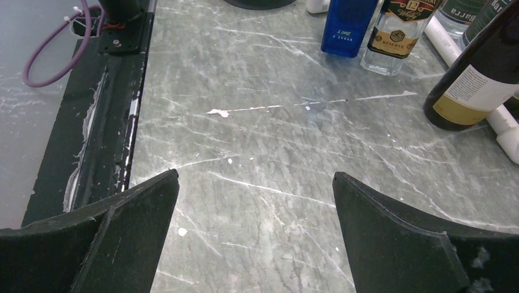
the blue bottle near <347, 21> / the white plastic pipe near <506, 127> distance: 25.8 cm.
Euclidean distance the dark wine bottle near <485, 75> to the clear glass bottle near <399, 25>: 12.3 cm.
